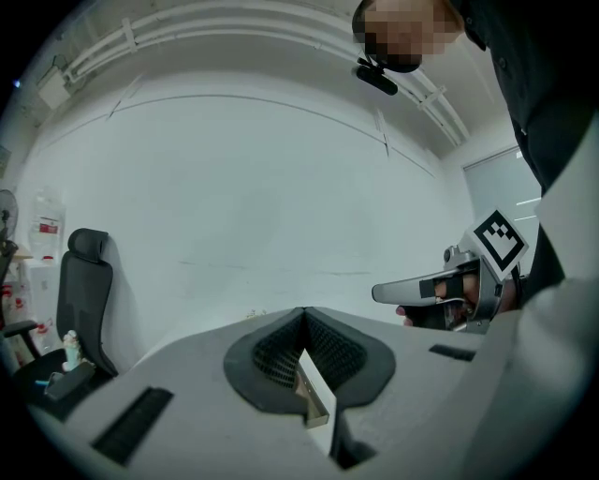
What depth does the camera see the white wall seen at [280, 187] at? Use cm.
It's 71.1 cm away.

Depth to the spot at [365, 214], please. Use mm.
Roughly 854 mm from the viewpoint.

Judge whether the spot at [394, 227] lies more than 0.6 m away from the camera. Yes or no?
yes

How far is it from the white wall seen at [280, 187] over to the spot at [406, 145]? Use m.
It's about 1.572 m.

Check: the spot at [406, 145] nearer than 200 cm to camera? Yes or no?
yes

